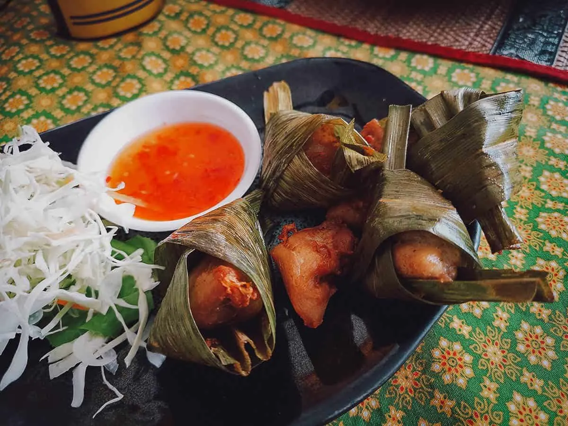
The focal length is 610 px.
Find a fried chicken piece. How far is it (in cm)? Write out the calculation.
Location: (313, 266)
Edge pixels: (300, 316), (327, 222)
Span in pixels = sqrt((327 - 300)^2 + (316 - 222)^2) = 98 px
Real span ≈ 4.0 cm
Depth = focal length * real span / span in pixels = 610 * 4.0 / 98 = 24.9 cm
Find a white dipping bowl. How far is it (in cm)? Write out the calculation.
Location: (165, 116)
Edge pixels: (79, 151), (256, 129)
Span in pixels = sqrt((256 - 79)^2 + (151 - 129)^2) = 178 px
Real span ≈ 8.9 cm
Depth = focal length * real span / span in pixels = 610 * 8.9 / 178 = 30.5 cm
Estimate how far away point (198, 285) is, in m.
0.234
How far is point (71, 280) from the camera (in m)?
0.264
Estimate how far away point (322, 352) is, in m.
0.244
